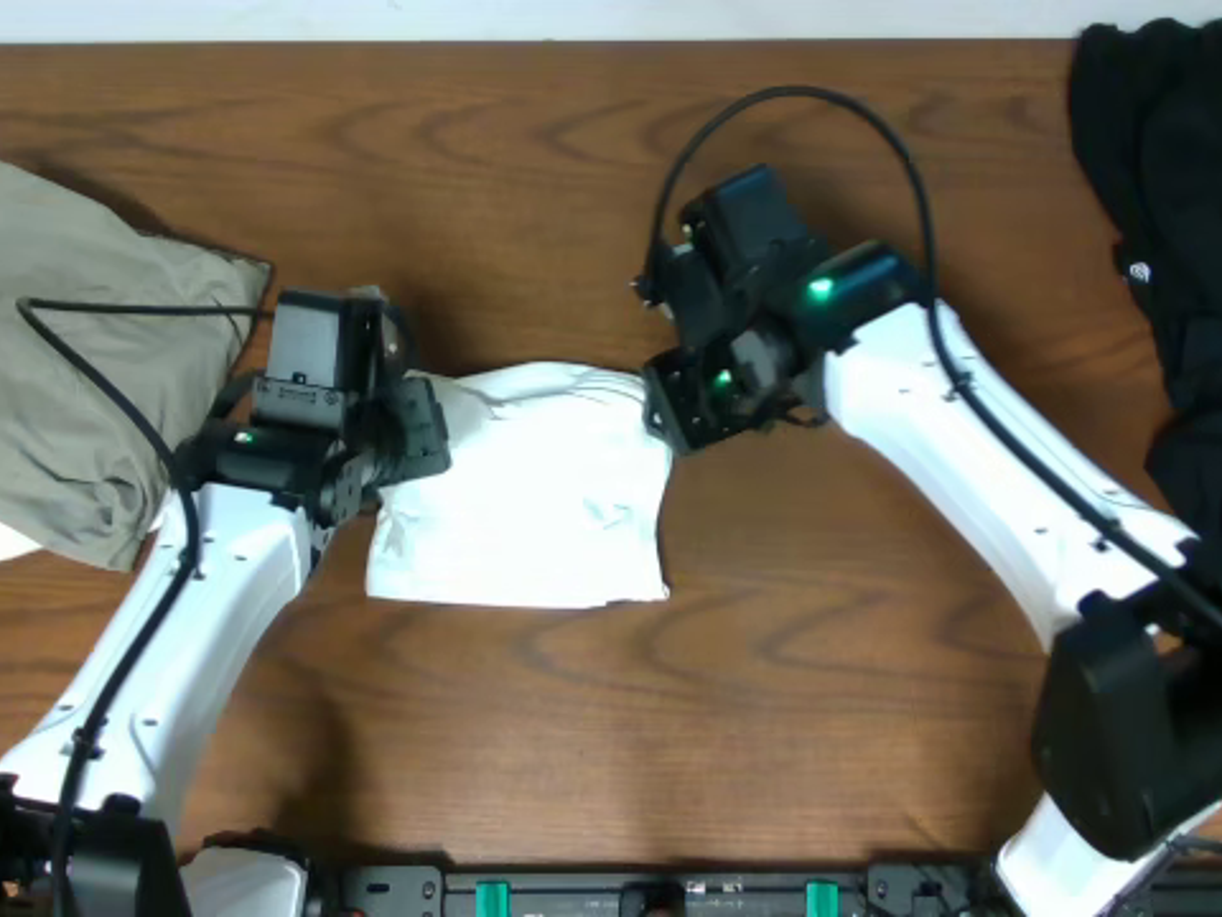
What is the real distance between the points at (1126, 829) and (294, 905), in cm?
44.9
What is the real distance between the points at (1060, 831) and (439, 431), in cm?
42.2
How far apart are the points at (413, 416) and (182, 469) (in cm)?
20.3
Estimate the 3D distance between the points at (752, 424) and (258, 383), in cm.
31.0
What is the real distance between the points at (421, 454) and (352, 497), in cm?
12.9
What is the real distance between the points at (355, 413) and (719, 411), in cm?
22.7
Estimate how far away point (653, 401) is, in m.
0.810
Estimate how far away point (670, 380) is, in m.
0.737
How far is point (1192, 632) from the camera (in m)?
0.503
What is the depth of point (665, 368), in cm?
73.7
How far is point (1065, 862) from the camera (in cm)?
59.4
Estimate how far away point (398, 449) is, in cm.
73.4
